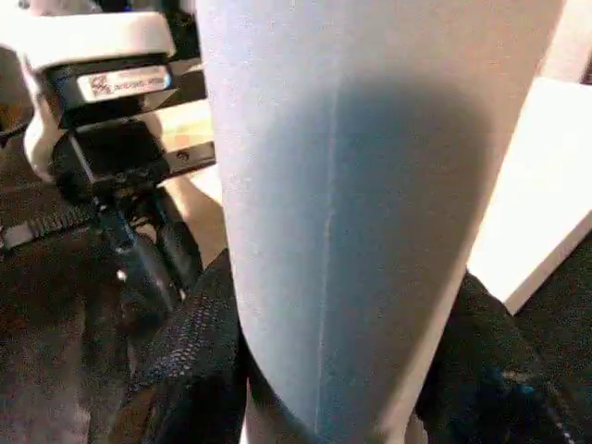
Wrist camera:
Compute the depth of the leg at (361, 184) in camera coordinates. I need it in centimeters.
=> 4.6
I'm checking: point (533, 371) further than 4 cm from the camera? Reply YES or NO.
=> YES
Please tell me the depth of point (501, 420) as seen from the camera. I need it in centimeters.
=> 6.2
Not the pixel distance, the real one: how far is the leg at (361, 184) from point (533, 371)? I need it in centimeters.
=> 4.8
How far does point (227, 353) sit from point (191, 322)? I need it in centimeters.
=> 1.0
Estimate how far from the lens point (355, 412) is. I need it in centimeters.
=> 6.8
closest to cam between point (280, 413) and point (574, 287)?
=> point (280, 413)
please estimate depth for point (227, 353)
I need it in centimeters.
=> 6.8
